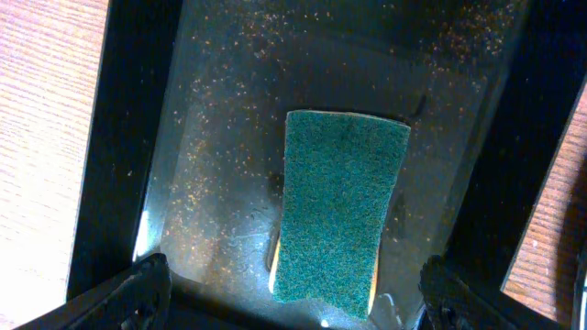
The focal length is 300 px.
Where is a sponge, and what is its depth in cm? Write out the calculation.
Pixel: (345, 147)
Edge pixels: (310, 298), (351, 113)
Size in the image = √((351 - 310)² + (298 - 113)²) = 189 px
Physical size ≈ 10.3 cm
Distance = focal length · physical size / size in the image = 300 · 10.3 / 189 = 16.3 cm
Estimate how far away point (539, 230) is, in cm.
15.2
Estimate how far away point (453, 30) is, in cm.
14.5
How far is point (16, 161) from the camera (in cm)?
19.0
